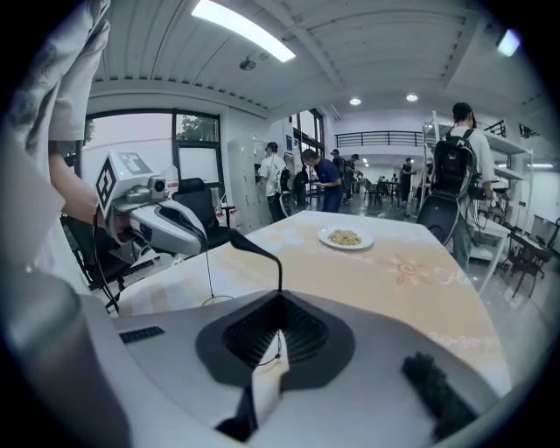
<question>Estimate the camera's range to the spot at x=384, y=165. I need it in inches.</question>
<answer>133.0</answer>
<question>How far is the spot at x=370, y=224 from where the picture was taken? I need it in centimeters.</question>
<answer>46.4</answer>
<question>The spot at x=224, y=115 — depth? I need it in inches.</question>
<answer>83.5</answer>
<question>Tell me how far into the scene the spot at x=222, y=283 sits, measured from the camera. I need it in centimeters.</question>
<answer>21.4</answer>
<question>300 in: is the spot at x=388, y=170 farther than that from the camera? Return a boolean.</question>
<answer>False</answer>
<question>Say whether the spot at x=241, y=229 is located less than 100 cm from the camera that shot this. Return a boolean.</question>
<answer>False</answer>
